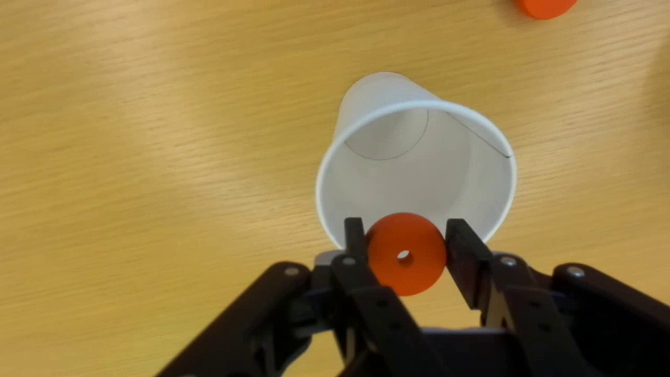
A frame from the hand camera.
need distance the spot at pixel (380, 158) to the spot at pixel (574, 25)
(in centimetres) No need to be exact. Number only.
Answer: 15
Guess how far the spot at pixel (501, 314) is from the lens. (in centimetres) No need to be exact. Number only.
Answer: 10
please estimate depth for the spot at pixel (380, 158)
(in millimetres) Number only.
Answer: 276
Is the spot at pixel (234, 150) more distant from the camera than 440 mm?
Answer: no
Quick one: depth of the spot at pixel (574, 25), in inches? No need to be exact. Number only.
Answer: 9
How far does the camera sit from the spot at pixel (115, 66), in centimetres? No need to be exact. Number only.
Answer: 24
